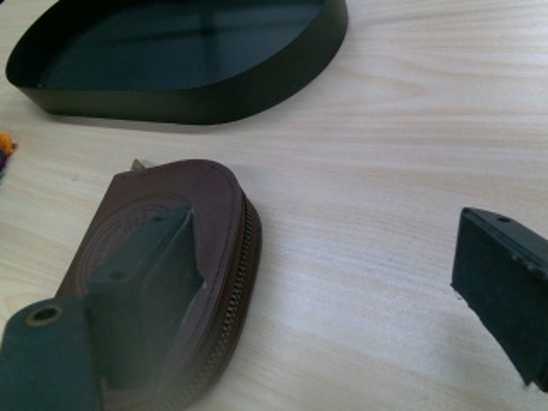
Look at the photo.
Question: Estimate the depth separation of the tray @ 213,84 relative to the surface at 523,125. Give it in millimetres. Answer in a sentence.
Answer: Depth-wise, the tray @ 213,84 exceeds the surface at 523,125 by 45 millimeters.

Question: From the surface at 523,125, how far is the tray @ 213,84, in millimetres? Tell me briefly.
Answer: Straight-line distance, the surface at 523,125 to the tray @ 213,84: 151 millimeters.

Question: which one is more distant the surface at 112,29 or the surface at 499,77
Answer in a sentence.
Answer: Of the surface at 112,29 and the surface at 499,77, the camera is farther from the surface at 112,29.

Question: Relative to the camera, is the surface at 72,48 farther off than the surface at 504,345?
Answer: yes

